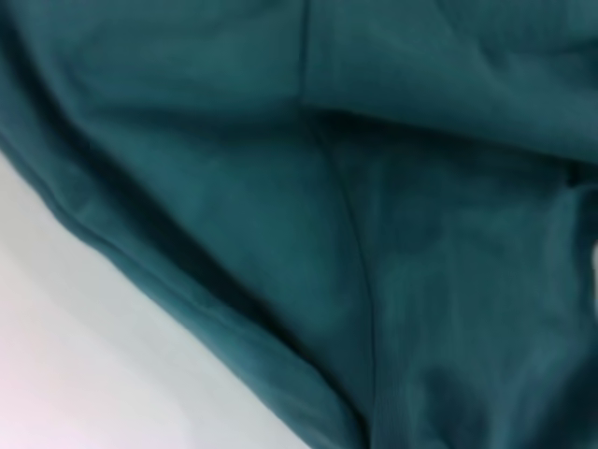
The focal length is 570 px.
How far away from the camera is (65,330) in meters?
0.163

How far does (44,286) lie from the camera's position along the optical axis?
0.159 metres

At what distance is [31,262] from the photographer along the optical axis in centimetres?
15.7

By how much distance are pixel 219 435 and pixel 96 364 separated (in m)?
0.046

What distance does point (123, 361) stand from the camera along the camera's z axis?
17.0cm

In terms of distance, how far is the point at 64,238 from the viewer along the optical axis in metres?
0.160

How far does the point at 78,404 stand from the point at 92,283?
0.116 ft

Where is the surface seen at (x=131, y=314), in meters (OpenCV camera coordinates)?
(-0.048, 0.026, 0.170)

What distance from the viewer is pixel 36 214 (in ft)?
0.516

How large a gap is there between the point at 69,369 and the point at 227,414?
0.169ft

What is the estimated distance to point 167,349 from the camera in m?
0.176

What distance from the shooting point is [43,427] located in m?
0.163

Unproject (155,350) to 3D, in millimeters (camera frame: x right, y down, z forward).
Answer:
(-42, 37, 174)

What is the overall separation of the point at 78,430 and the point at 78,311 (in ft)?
0.115

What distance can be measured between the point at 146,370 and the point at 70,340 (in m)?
0.024

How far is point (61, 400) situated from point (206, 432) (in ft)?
0.150

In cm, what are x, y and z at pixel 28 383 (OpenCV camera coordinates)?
(-7.4, 4.4, 16.1)

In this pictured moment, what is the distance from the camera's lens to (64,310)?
0.532ft
